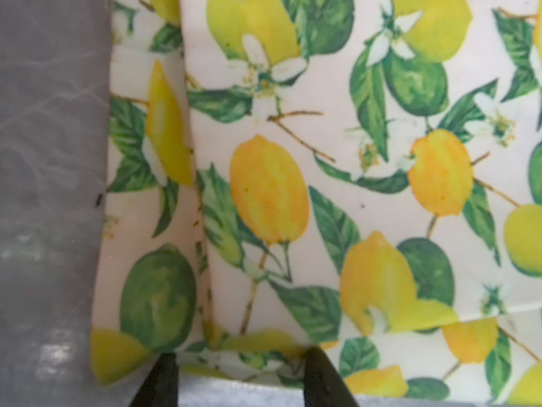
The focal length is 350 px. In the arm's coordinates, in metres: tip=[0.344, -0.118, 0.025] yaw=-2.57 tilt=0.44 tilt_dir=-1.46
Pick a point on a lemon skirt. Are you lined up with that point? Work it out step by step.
Lemon skirt: at (458, 135)
Where the gripper would land: (245, 368)
Error right in the picture: about 0.067 m
Error up in the picture: about 0.059 m
Picture right, in the arm's axes = (cos(yaw), sin(yaw)) = (cos(-2.57), sin(-2.57)) = (-0.841, -0.541)
Picture up, in the arm's axes = (-sin(yaw), cos(yaw)) = (0.541, -0.841)
Move = error right * picture right + error up * picture up = 0.067 * (-0.841, -0.541) + 0.059 * (0.541, -0.841) = (-0.024, -0.086) m
Target = tip + move = (0.344, -0.118) + (-0.024, -0.086) = (0.320, -0.204) m
Length of the move = sqrt((-0.024)^2 + (-0.086)^2) = 0.089 m
Lined up (within 0.02 m)? 0.089 >= 0.02, so no
